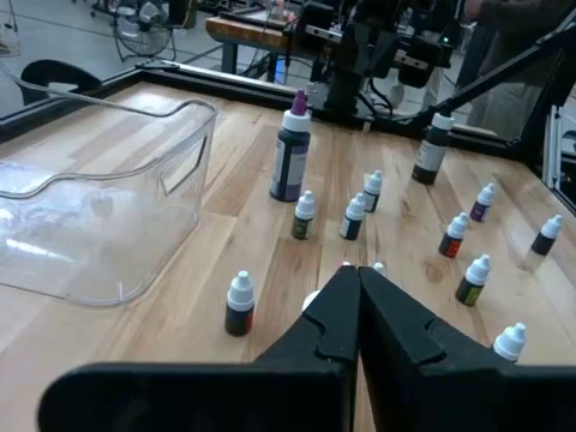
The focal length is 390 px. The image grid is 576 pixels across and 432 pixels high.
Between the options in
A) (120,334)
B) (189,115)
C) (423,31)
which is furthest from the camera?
(189,115)

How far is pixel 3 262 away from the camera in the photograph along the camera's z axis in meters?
0.30

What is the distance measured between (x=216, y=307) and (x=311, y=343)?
0.772 feet

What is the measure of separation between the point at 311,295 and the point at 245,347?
70 millimetres

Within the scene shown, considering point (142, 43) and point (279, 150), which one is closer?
point (279, 150)

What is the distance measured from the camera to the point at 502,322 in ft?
1.02

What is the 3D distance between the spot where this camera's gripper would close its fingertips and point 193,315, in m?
0.20

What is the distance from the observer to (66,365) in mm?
235

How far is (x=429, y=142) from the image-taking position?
50.8 cm

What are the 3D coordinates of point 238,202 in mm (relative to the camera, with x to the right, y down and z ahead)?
(-51, -14, 420)

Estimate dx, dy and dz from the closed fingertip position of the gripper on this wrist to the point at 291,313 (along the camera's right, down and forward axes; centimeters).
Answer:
(-1.8, 5.3, 18.4)

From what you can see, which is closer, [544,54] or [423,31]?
[423,31]

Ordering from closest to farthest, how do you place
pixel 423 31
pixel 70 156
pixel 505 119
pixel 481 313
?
pixel 481 313
pixel 70 156
pixel 423 31
pixel 505 119

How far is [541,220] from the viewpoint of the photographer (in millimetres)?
490

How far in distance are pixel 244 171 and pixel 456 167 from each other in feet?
1.16

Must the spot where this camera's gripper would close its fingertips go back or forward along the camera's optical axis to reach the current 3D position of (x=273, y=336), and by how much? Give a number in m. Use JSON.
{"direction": "forward", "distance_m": 0.164}

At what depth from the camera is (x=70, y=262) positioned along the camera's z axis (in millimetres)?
309

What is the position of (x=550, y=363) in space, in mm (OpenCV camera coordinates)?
(203, 114, 279)

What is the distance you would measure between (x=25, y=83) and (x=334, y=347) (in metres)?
0.64

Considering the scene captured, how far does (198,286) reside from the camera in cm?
30.5

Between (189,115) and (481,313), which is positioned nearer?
(481,313)

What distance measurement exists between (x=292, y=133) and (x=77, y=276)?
225mm

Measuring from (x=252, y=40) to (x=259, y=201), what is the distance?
1175 mm

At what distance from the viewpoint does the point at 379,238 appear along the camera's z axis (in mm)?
397

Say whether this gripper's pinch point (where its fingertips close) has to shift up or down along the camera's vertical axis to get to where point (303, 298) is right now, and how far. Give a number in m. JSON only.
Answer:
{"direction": "down", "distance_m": 0.045}

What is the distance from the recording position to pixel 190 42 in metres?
3.95

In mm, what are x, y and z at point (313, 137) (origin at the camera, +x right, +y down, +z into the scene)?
(43, -126, 625)
